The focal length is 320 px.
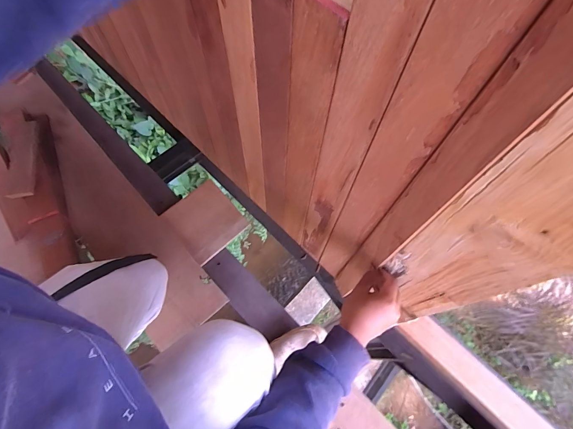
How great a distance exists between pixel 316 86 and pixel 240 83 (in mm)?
175

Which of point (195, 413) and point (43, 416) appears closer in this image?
point (43, 416)

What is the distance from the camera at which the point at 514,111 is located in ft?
0.735

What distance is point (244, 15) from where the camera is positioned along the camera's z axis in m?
0.388

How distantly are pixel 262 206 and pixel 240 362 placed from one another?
1.789 feet

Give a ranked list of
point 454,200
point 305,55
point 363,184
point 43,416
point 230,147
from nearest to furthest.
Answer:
point 43,416 → point 454,200 → point 305,55 → point 363,184 → point 230,147

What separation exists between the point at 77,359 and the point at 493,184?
14.27 inches

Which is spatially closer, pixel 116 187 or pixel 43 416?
pixel 43 416

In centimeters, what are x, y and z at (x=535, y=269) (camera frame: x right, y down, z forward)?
(23.1, 5.1, 29.4)

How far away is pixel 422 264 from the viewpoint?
450 millimetres

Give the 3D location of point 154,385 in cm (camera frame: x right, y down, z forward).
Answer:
(-15.3, 19.8, 36.6)

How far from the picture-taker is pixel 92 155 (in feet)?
3.456

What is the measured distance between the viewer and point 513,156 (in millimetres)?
243

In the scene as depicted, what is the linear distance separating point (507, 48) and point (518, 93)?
0.099ft

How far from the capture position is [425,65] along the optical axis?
0.262m

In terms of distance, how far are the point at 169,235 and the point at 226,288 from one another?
0.746 ft

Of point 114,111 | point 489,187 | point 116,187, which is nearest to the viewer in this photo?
point 489,187

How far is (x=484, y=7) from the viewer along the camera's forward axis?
8.11 inches

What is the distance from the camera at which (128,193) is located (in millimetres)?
968

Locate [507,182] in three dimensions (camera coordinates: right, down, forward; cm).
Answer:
(18.2, -2.6, 26.1)

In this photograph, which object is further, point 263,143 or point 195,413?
point 263,143

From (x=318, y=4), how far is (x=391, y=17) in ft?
0.247

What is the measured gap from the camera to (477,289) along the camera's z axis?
384 millimetres
